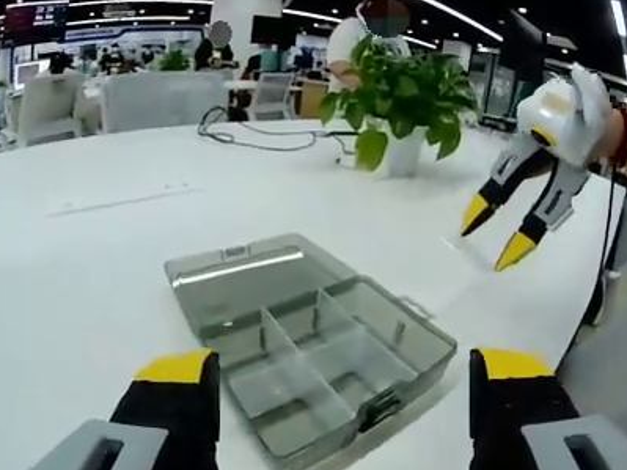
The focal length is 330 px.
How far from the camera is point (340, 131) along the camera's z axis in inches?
44.57

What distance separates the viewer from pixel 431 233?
50.0 cm

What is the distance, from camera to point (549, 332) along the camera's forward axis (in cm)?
29.8

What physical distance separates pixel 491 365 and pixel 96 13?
7.405 metres

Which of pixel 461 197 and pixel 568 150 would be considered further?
pixel 461 197

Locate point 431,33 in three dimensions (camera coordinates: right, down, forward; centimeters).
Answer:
(207.0, -359.7, 487.8)

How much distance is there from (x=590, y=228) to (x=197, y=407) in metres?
0.846

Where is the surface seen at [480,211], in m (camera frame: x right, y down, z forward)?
(0.166, -0.022, 0.302)

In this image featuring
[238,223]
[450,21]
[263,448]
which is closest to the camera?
[263,448]

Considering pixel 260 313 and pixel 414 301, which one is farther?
pixel 414 301

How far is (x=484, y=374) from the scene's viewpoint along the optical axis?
0.088 m

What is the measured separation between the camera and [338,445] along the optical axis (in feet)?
0.608

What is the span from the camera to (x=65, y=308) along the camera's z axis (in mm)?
267

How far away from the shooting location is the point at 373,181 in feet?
2.301

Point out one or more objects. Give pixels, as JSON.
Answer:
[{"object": "box", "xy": [373, 332]}]

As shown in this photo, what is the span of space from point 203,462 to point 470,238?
51.3 centimetres

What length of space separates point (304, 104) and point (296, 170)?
3.943 metres

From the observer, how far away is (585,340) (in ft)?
0.848
